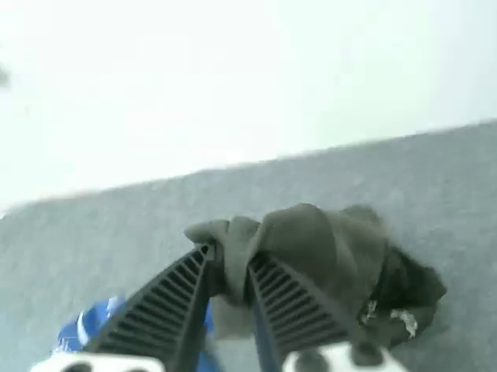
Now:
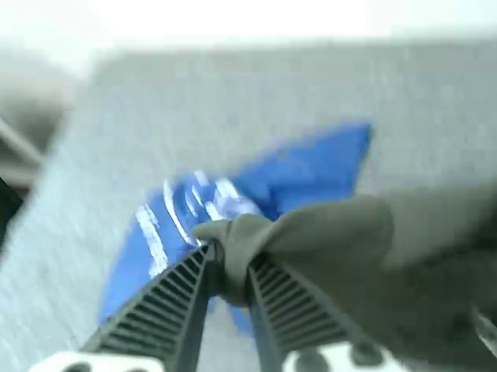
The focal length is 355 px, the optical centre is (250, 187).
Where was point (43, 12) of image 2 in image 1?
out of view
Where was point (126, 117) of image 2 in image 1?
[33, 261]
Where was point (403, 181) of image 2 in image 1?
hidden
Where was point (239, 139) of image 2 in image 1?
[142, 262]
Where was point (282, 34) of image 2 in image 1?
[170, 168]
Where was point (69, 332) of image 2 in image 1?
out of view
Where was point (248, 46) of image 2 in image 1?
[143, 182]
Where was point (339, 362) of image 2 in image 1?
on the gripper
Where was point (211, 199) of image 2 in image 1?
hidden
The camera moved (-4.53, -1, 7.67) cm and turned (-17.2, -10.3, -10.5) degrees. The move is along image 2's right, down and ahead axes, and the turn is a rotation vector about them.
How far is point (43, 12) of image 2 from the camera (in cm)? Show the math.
Same point in image 1: out of view, so can't triangulate
Estimated depth ≈ 56.0 cm
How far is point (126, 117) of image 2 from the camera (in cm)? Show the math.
Same point in image 1: (33, 261)
Lens distortion: small
With the camera's turn undone = (33, 261) rotated by (17.2, 10.3, 10.5) degrees = (114, 120)
Shift in x = 114 − 126 = -12 px
Pixels from centre = 114 − 250 = -136 px
Depth = (focal length × move right − pixels from centre × move ahead) / shift = (355 × (-4.53) − (-136) × 7.67) / (-12) = (-1608.15 − (-1043.12)) / (-12) = -565.03 / (-12) = 47.1 cm
